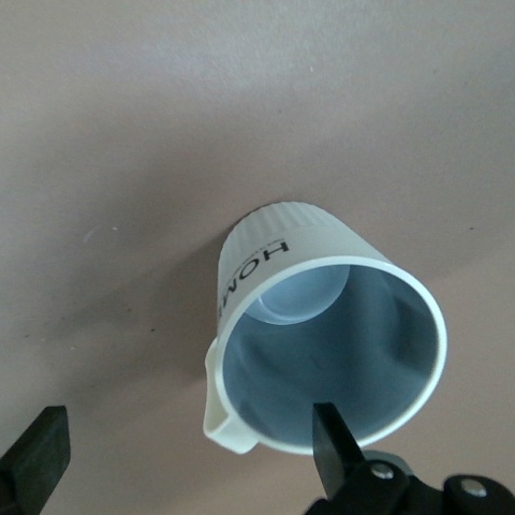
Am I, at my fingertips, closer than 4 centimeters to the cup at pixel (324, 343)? No
